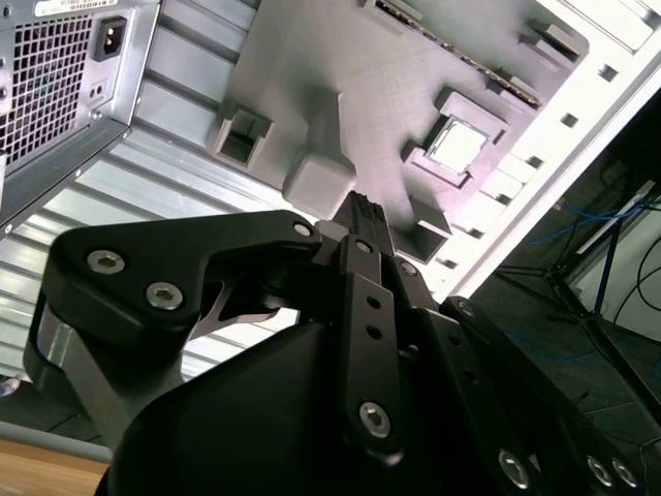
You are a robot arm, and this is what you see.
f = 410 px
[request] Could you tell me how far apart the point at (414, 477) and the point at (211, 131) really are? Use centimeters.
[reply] 30.9 centimeters
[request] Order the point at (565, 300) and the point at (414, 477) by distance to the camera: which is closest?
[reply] The point at (414, 477)
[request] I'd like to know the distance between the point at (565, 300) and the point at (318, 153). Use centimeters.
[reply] 127.9 centimeters
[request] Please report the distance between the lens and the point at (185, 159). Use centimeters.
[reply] 33.9 centimeters
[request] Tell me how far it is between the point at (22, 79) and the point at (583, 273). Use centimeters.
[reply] 149.2 centimeters
